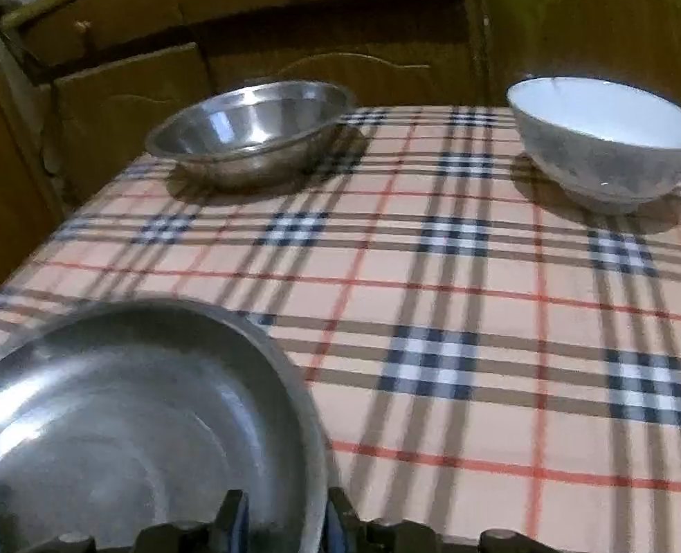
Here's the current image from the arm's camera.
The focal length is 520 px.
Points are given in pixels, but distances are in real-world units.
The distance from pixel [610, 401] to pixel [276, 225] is 9.1 inches.
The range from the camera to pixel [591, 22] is 20.5 inches.
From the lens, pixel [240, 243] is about 13.0 inches away.
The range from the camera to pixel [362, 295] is 10.6 inches.
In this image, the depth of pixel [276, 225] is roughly 13.4 inches.
